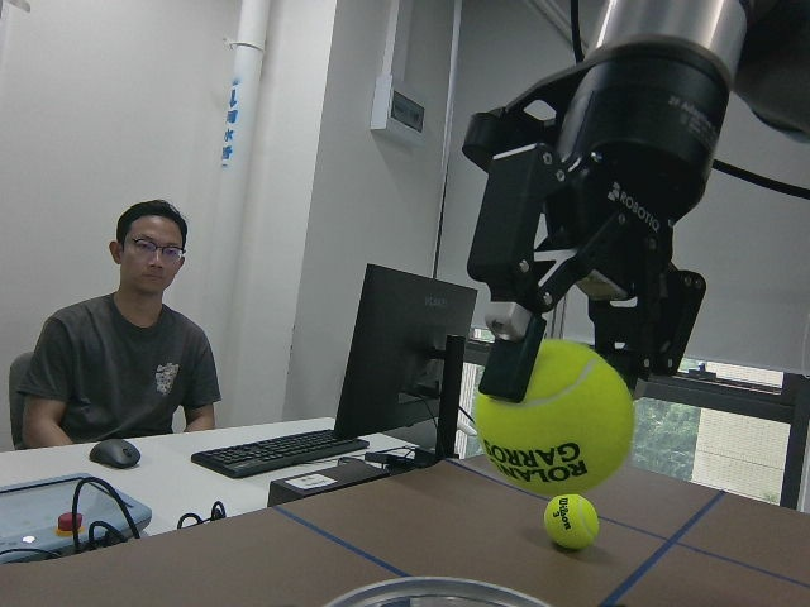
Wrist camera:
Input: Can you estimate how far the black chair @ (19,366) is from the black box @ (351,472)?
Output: 108.1 centimeters
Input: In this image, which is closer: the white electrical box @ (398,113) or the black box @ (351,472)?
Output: The black box
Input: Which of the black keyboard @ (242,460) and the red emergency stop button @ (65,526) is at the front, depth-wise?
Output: The red emergency stop button
